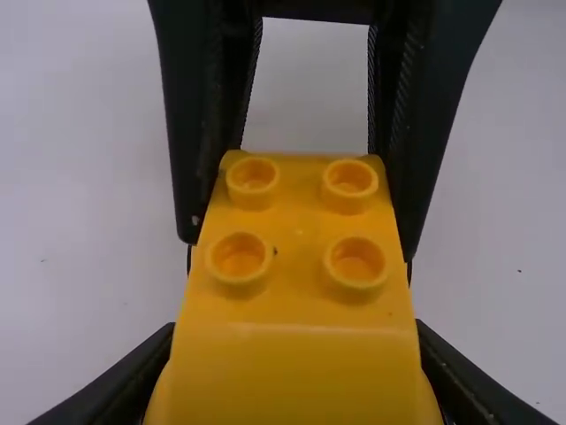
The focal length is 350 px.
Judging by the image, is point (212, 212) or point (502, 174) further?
point (502, 174)

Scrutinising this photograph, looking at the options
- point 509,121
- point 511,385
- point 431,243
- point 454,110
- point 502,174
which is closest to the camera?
point 454,110

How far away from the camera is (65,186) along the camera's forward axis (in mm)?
142

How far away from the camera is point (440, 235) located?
0.128m

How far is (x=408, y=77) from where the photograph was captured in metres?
0.062

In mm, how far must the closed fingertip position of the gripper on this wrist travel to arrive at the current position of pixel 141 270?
59

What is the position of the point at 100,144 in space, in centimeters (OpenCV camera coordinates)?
(-8.8, -3.3, 15.9)

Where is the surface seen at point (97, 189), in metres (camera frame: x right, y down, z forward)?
(-0.080, -0.011, 0.141)

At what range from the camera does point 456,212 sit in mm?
134

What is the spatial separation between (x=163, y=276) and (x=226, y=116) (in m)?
0.061

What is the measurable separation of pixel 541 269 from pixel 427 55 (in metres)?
0.101

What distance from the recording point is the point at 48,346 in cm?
10.2

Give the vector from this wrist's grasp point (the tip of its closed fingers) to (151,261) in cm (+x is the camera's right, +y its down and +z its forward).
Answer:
(-4.9, -1.8, 2.6)

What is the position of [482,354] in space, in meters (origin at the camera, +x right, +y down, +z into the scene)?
(0.057, 0.041, 0.101)

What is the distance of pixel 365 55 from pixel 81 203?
6.94 inches

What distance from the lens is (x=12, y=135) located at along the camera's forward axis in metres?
0.163

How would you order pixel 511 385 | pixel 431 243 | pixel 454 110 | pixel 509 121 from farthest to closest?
pixel 509 121
pixel 431 243
pixel 511 385
pixel 454 110

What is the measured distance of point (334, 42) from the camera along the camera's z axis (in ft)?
0.724

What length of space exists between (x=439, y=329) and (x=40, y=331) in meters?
0.123

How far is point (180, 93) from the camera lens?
2.35 inches

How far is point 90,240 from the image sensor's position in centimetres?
12.6

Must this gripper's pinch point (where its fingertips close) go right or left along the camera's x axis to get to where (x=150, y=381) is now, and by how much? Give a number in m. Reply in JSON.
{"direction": "left", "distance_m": 0.027}

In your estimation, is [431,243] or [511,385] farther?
[431,243]

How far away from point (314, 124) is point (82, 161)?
0.351ft

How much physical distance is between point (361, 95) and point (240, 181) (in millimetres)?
139

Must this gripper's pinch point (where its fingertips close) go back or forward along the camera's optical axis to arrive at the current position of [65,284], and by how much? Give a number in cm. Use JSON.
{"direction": "forward", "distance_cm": 2.0}

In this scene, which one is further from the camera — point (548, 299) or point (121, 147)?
point (121, 147)
